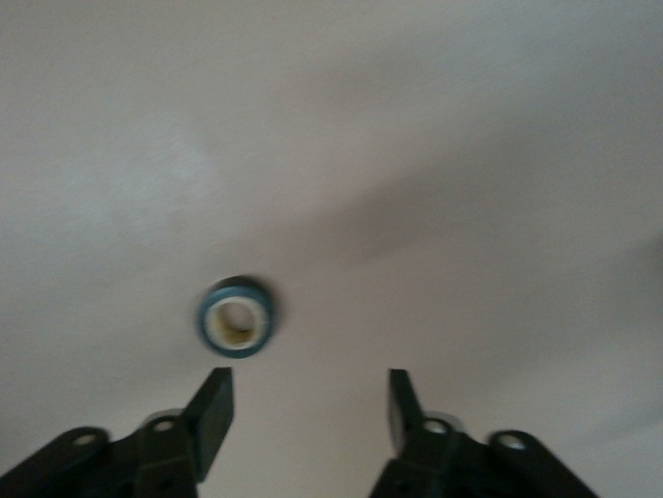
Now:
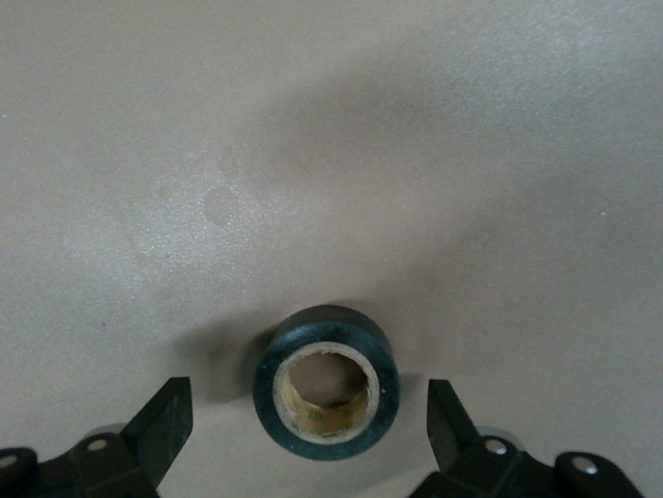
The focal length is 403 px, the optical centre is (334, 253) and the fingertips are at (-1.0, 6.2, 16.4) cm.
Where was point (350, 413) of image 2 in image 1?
[249, 334]
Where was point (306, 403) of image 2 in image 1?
[225, 328]
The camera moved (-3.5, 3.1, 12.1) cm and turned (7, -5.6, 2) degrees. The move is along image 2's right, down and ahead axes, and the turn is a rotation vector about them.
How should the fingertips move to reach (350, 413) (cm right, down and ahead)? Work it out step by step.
In image 1: (249, 334)
Lens distortion: small
With the camera's turn undone = (249, 334) rotated by (-7, 5.6, -2) degrees = (291, 387)
Disparity in x = 291 - 350 = -59 px
Pixels from centre = 291 - 334 = -43 px
Depth = (focal length * move right - pixels from centre * move ahead) / disparity = (403 * (-3.5) - (-43) * 12.1) / (-59) = (-1410.5 - (-520.3)) / (-59) = -890.2 / (-59) = 15.1 cm
Right of the camera = (x - centre x) * depth / focal length = (350 - 334) * 15.1 / 403 = 0.6 cm
Down from the camera = (y - centre y) * depth / focal length = (413 - 253) * 15.1 / 403 = 6.0 cm
From the fingertips = (right, down, depth) - fingertips = (0.6, 6.0, 15.1) - (-1.0, 6.2, 16.4) = (1.6, -0.2, -1.3) cm
Between the fingers? yes
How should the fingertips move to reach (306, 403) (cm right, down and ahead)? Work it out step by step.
In image 1: (225, 328)
Lens distortion: small
With the camera's turn undone = (225, 328) rotated by (-7, 5.6, -2) degrees = (267, 381)
Disparity in x = 267 - 306 = -39 px
Pixels from centre = 267 - 334 = -67 px
Depth = (focal length * move right - pixels from centre * move ahead) / disparity = (403 * (-3.5) - (-67) * 12.1) / (-39) = (-1410.5 - (-810.7)) / (-39) = -599.8 / (-39) = 15.4 cm
Right of the camera = (x - centre x) * depth / focal length = (306 - 334) * 15.4 / 403 = -1.1 cm
Down from the camera = (y - centre y) * depth / focal length = (403 - 253) * 15.4 / 403 = 5.7 cm
From the fingertips = (right, down, depth) - fingertips = (-1.1, 5.7, 15.4) - (-1.0, 6.2, 16.4) = (-0.1, -0.5, -1.0) cm
Between the fingers? yes
